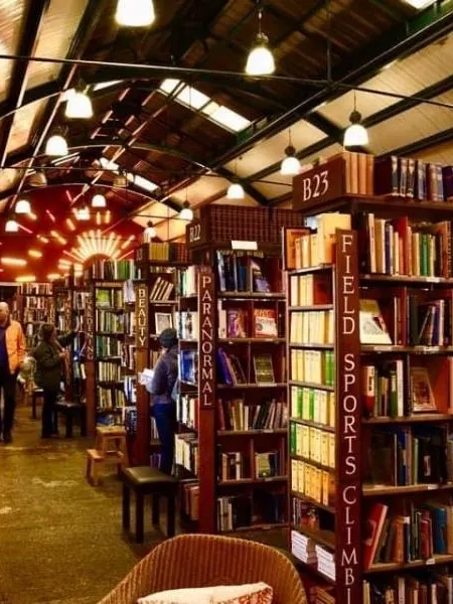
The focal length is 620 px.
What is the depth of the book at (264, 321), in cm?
534.4
